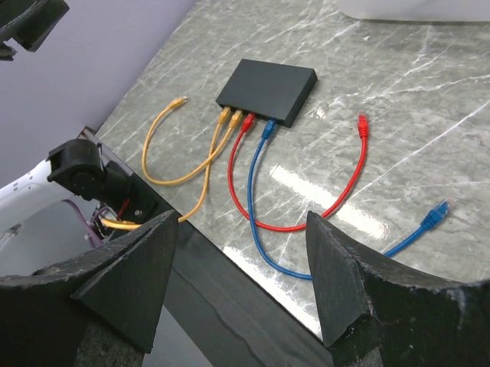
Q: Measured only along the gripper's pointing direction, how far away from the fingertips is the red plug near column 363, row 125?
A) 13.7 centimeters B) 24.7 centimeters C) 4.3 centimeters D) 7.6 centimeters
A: B) 24.7 centimeters
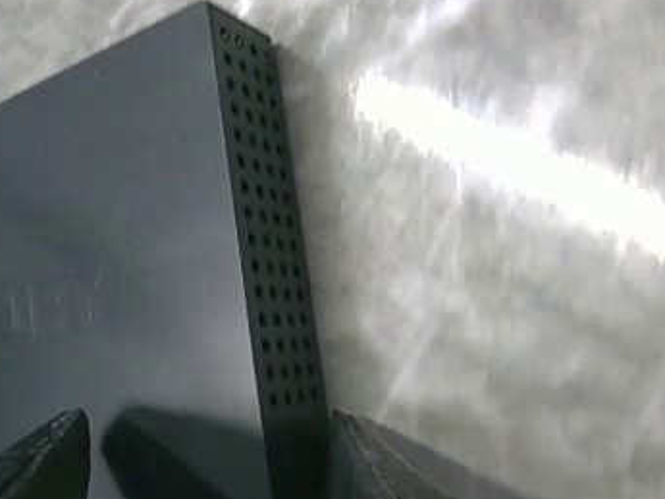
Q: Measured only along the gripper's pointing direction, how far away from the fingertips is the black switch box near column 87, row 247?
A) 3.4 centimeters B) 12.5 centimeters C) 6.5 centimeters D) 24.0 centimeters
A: A) 3.4 centimeters
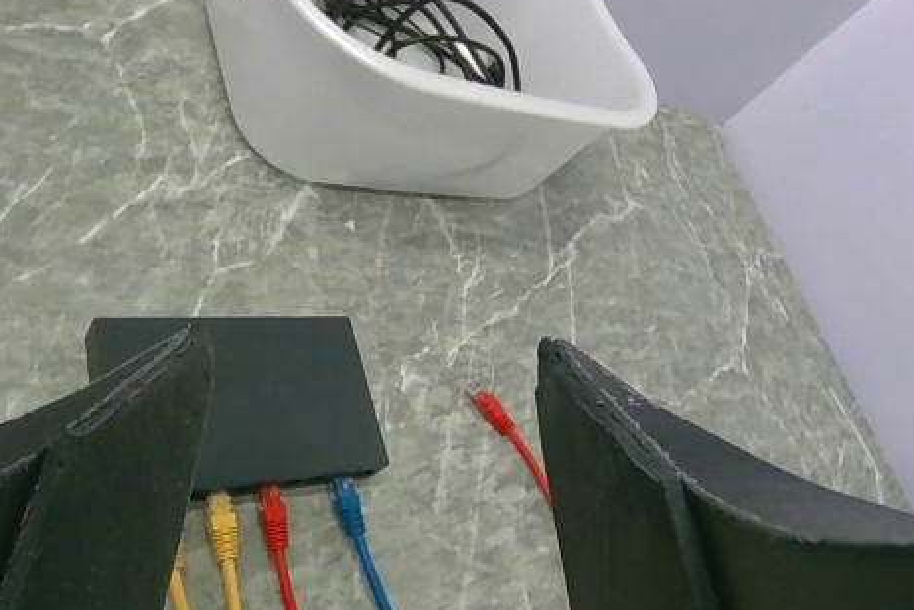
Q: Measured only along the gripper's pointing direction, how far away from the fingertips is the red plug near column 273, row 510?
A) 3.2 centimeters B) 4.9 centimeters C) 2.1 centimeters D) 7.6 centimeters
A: D) 7.6 centimeters
